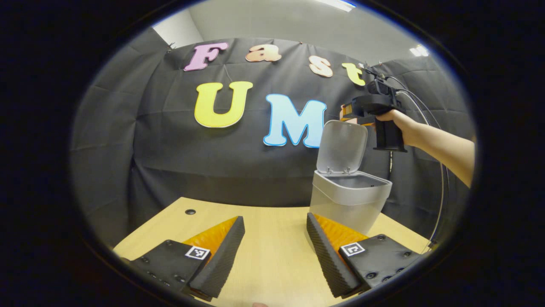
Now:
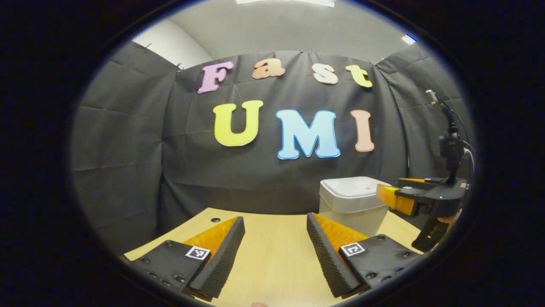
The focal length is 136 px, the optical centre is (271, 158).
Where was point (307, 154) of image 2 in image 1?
[294, 142]
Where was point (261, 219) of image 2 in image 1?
[243, 212]
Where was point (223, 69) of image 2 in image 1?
[216, 49]
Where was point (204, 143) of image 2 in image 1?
[181, 123]
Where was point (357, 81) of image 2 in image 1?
[351, 78]
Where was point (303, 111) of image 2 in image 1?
[295, 98]
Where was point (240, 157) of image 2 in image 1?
[221, 141]
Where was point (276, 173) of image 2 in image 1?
[259, 161]
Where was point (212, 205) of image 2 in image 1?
[186, 195]
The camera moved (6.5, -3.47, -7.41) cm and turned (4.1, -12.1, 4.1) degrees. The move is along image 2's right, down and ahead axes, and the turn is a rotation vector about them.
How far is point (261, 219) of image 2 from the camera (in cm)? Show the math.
Match in image 1: (243, 212)
Lens distortion: too large to triangulate
Estimated depth ≈ 74.5 cm
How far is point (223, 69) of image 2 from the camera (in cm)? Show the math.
Match in image 1: (216, 49)
Lens distortion: too large to triangulate
Estimated depth ≈ 86.1 cm
